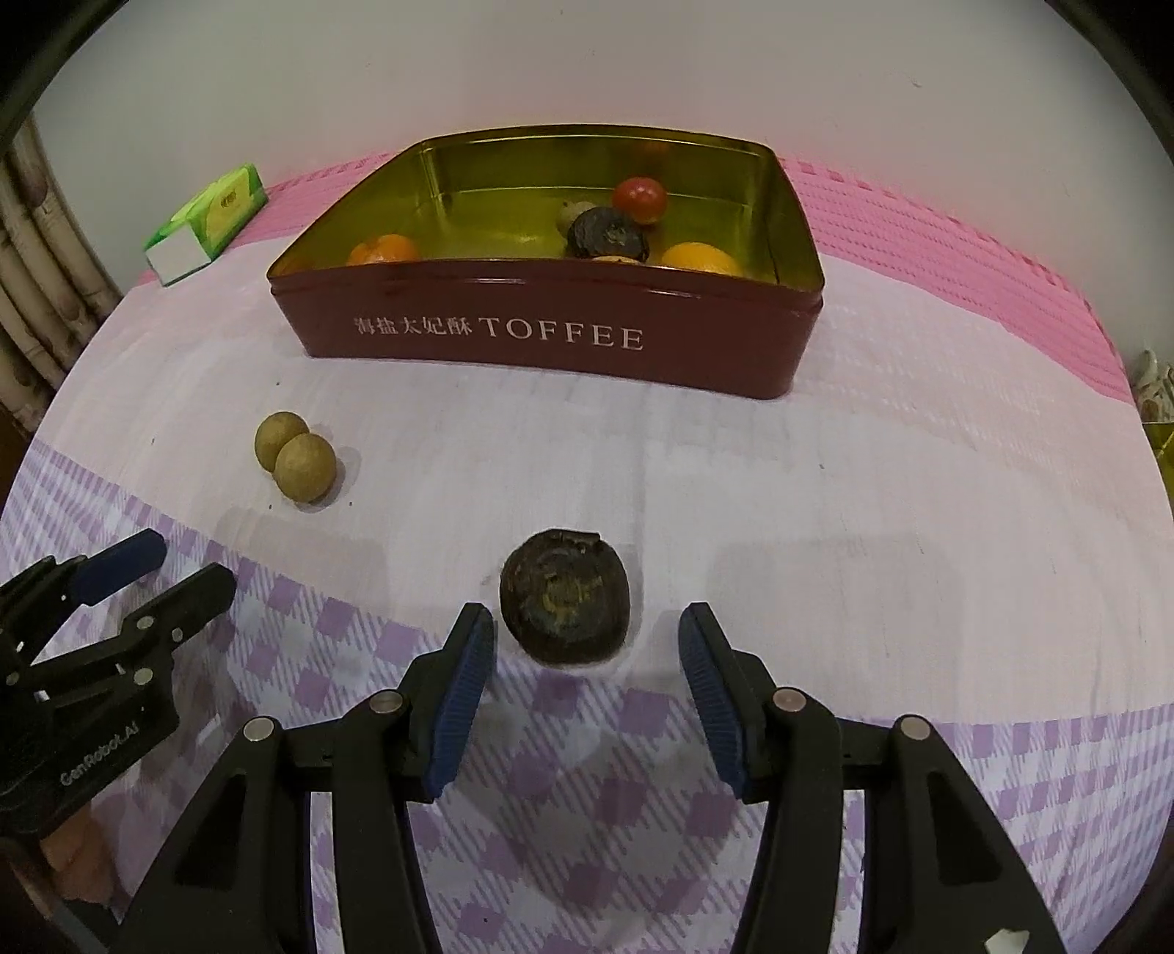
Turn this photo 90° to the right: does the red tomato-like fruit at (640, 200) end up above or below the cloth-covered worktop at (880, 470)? above
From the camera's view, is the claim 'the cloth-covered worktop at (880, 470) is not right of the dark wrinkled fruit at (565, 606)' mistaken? yes
